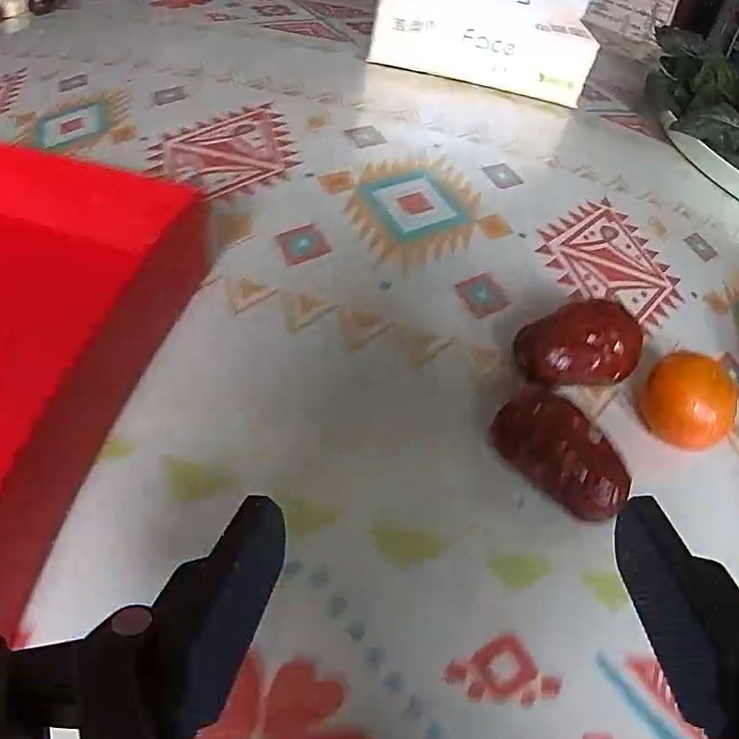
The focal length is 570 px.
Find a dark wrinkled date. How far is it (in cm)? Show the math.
Location: (543, 433)
Opposite edges: (536, 486), (592, 424)
Size in pixels = sqrt((592 - 536)^2 + (486 - 424)^2) = 84 px
Actual size: about 2.3 cm
Distance from the camera = focal length * actual size / size in pixels = 570 * 2.3 / 84 = 15.6 cm
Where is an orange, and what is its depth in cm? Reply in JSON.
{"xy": [686, 400], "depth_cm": 17.4}
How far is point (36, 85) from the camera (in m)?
0.244
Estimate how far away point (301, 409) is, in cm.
16.5
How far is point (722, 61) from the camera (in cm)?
35.3
